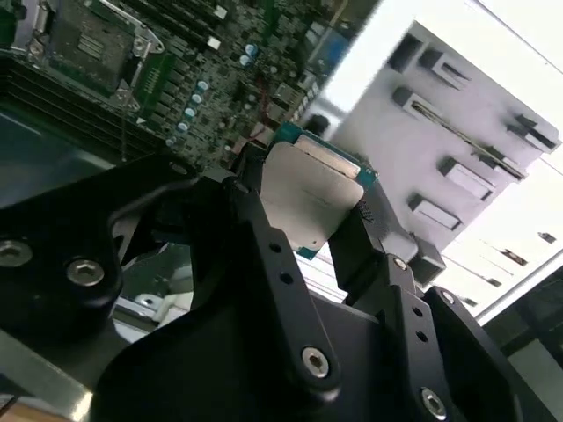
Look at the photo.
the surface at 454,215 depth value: 36 centimeters.
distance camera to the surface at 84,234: 7 centimeters.
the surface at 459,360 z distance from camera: 10 centimeters.
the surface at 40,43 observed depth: 28 centimeters.
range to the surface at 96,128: 32 centimeters.
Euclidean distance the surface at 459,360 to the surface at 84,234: 10 centimeters.
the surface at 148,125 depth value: 32 centimeters.
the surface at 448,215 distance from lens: 36 centimeters.
